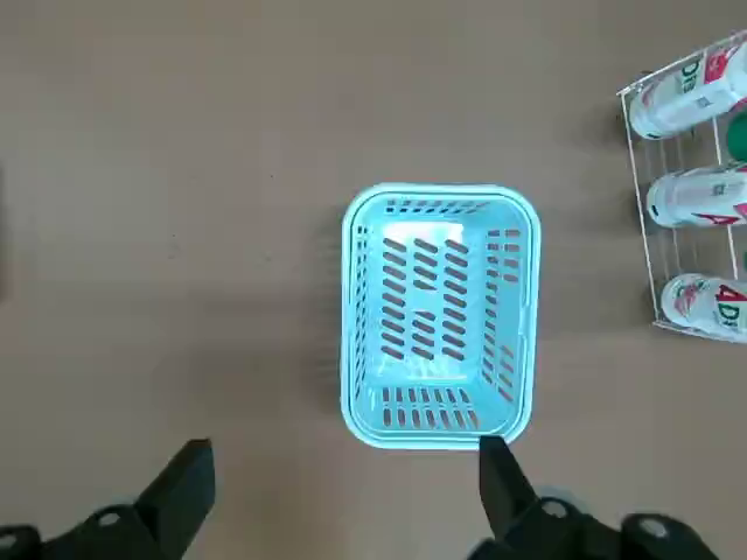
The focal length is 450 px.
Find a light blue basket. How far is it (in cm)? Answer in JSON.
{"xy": [441, 257], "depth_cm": 60.3}
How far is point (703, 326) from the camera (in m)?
0.510
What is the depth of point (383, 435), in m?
0.474
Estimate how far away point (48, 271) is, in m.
0.605
